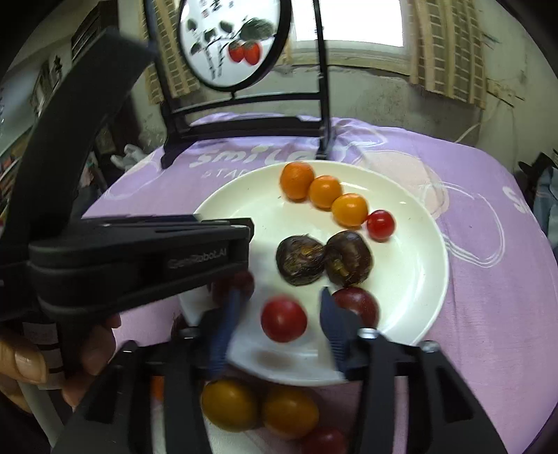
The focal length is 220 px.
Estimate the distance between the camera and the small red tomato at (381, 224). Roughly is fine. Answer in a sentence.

It's 19 cm away.

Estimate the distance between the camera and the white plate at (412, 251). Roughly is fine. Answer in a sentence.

It's 18 cm away.

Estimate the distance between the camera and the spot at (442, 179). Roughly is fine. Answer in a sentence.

It's 25 cm away.

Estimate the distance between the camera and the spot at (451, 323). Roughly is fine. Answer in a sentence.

It's 13 cm away.

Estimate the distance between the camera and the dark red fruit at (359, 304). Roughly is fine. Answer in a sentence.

It's 12 cm away.

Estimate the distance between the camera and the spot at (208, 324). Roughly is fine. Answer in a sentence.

It's 9 cm away.

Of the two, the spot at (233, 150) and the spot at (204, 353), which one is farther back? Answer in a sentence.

The spot at (233, 150) is more distant.

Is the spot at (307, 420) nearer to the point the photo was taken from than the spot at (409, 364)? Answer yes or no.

no

